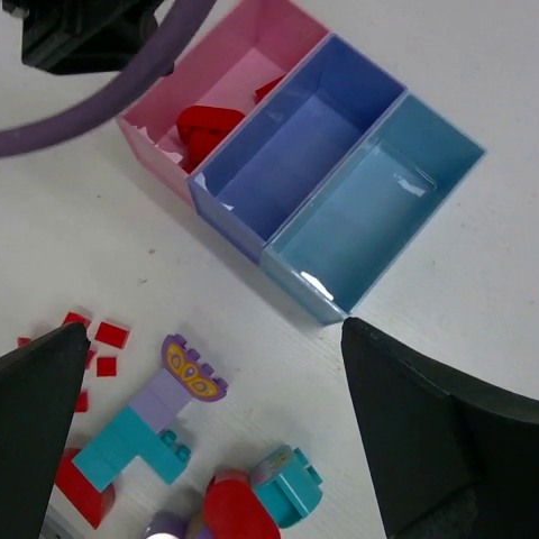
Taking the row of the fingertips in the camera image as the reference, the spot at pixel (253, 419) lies below it.
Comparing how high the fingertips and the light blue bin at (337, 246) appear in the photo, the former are lower.
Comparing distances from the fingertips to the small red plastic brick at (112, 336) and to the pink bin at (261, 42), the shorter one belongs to the small red plastic brick.
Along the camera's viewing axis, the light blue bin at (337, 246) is 37.7 centimeters out.
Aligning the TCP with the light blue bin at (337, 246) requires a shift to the right.
